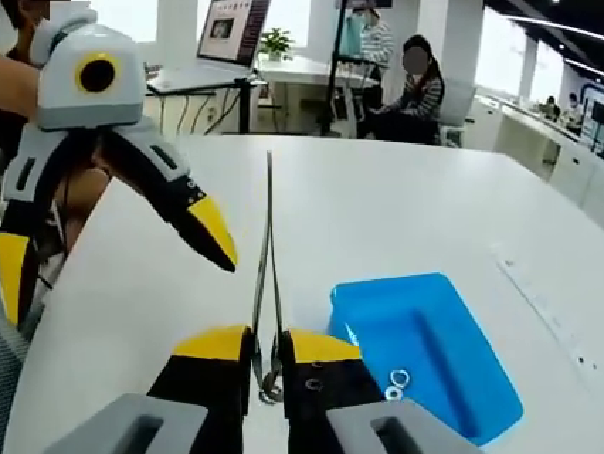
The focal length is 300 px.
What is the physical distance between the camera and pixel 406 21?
3.65 metres

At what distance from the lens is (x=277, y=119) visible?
310.5 centimetres

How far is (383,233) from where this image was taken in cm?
40.9

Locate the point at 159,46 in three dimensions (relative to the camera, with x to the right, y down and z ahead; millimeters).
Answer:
(-1972, -2522, 3291)

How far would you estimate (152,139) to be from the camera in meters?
0.18

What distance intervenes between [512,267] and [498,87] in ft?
17.87

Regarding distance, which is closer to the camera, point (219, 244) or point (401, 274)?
point (219, 244)

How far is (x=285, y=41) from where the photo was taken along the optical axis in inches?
104.51

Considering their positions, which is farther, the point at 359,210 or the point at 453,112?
the point at 453,112

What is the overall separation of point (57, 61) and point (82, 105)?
0.04 m

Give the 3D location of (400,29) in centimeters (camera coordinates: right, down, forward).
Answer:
(162.3, -296.9, 370.4)

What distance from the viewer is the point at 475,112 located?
8.786 feet

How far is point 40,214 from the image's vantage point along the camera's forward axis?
115 millimetres

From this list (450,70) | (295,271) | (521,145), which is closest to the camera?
(295,271)

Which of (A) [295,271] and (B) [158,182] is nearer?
(B) [158,182]

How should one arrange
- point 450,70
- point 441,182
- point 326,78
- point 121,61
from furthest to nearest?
point 450,70
point 326,78
point 441,182
point 121,61

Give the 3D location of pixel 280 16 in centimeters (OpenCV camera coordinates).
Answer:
(-23.9, -291.4, 341.1)

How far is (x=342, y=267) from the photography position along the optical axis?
0.34m

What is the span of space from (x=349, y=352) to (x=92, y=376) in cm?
21.6

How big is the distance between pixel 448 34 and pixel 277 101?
2.57m

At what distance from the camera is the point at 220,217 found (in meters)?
0.19

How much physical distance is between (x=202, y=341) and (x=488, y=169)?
0.86 metres

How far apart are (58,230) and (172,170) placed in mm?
692
